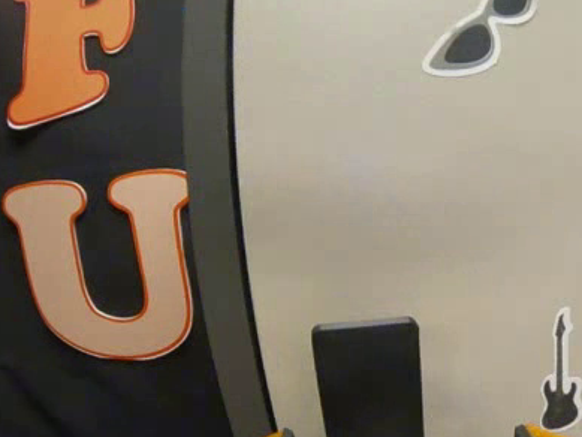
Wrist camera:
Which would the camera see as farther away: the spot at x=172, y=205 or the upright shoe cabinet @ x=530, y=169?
the spot at x=172, y=205

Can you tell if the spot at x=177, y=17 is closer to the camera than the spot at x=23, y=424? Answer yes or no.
yes

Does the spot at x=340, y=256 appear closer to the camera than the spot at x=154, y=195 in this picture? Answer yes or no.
yes

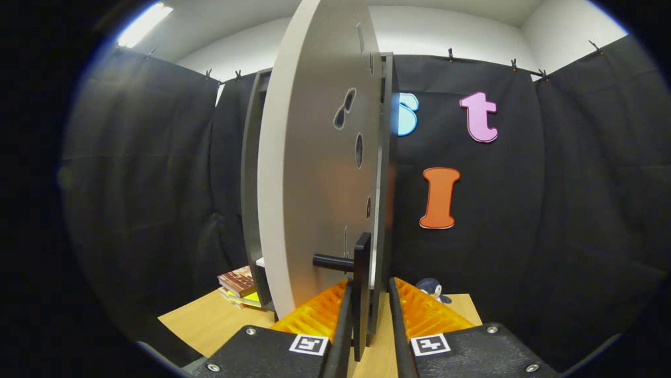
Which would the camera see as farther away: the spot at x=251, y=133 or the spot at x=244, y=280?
the spot at x=244, y=280

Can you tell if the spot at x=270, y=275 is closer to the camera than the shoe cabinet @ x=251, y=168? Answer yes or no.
yes

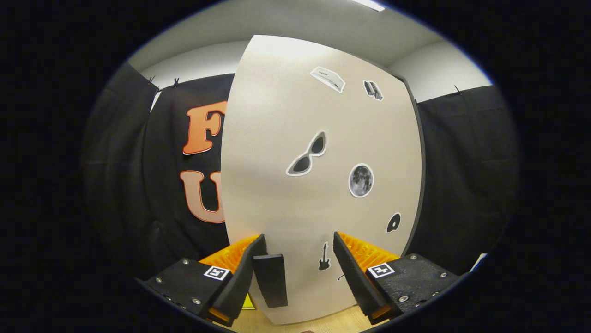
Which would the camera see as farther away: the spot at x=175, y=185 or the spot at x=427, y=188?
the spot at x=427, y=188

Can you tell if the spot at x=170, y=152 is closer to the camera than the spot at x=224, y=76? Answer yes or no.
yes

